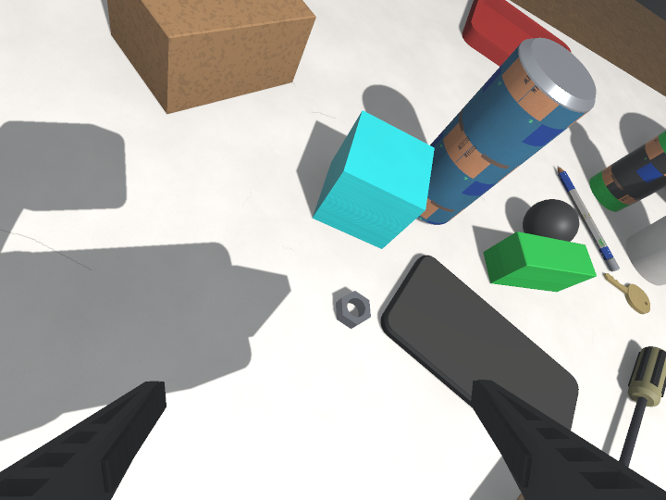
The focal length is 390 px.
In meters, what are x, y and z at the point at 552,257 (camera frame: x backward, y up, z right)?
(-0.291, -0.006, 0.165)

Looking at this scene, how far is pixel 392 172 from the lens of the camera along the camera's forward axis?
0.785 ft

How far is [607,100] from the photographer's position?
548 millimetres

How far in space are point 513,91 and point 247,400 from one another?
21.9cm

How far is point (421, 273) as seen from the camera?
0.28 metres

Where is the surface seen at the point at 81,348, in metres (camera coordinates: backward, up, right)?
(-0.187, -0.048, -0.121)

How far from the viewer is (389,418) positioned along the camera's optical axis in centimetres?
23.0

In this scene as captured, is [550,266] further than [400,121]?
No

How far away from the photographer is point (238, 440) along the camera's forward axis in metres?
0.20

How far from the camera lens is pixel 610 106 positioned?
0.54 metres

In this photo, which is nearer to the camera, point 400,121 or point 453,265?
point 453,265

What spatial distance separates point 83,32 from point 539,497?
1.135 ft

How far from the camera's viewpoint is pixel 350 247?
272 millimetres

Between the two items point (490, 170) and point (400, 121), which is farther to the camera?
point (400, 121)

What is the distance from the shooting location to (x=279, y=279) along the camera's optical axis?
0.793ft

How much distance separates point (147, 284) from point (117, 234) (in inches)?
1.33

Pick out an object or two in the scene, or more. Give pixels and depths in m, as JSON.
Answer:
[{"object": "cube", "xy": [376, 182], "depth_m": 0.230}, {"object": "block", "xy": [538, 263], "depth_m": 0.282}, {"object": "can", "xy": [506, 124], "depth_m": 0.220}, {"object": "nut", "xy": [360, 306], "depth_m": 0.249}, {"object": "box", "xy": [211, 45], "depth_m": 0.236}, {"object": "screwdriver", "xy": [644, 392], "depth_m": 0.298}]

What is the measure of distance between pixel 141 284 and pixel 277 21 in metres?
0.19
